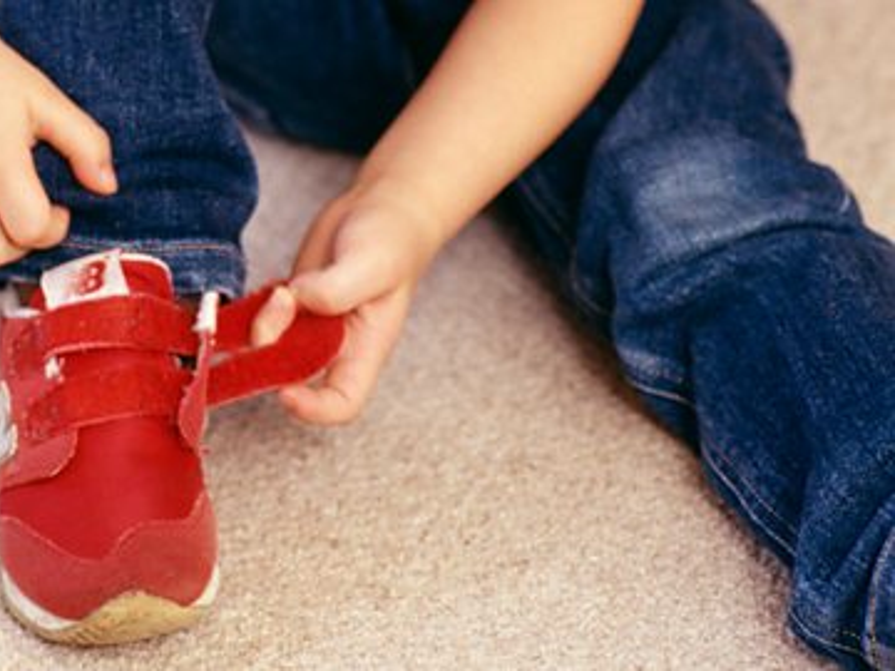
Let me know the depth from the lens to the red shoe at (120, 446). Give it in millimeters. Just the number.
856
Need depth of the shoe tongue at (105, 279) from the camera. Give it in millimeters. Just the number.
881
